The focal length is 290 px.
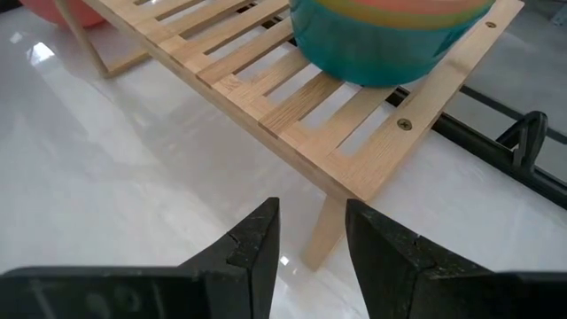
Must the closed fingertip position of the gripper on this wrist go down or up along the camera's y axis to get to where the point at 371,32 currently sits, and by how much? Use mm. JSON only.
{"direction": "up", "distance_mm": 83}

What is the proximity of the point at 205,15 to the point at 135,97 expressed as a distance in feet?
0.800

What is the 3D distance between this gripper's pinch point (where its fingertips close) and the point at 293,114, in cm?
7.4

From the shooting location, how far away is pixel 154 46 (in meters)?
0.201

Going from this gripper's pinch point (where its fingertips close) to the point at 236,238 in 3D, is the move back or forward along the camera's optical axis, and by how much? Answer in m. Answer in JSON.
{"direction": "back", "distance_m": 0.036}

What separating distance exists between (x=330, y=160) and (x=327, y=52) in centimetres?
6.8

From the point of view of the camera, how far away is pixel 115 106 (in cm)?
39.4

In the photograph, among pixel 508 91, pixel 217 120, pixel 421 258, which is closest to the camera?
pixel 421 258

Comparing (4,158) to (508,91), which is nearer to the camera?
(4,158)

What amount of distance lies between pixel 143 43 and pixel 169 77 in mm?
235

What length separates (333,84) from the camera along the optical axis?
18.2 centimetres

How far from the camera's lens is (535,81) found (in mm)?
1625

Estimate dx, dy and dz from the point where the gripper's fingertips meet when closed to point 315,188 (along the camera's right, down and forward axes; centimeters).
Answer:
(2.5, 1.3, 22.2)

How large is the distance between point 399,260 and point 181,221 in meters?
0.279

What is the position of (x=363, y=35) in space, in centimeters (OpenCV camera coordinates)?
(4.1, -6.4, 14.8)

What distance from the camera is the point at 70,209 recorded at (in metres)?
0.308

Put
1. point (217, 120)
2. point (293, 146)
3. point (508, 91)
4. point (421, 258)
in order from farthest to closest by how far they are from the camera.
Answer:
point (508, 91), point (217, 120), point (293, 146), point (421, 258)

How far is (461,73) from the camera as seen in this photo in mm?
194

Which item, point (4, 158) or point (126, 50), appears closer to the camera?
point (4, 158)

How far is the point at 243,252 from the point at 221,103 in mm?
132

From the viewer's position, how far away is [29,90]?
15.92 inches

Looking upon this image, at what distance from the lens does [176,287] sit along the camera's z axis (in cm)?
3.5

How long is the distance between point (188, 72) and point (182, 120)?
21.2 centimetres

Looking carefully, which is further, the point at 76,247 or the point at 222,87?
the point at 76,247

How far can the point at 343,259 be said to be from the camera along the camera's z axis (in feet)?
0.935

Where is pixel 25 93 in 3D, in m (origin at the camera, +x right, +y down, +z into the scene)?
(-0.365, -0.095, 0.401)

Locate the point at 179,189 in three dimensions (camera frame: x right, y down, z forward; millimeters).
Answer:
(-119, 32, 326)
